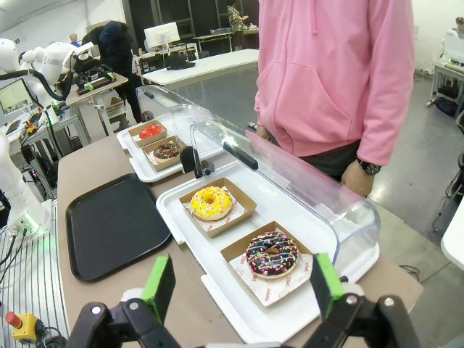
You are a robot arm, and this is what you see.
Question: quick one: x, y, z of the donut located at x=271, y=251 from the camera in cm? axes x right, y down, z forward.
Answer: 7.6, 12.2, 44.7

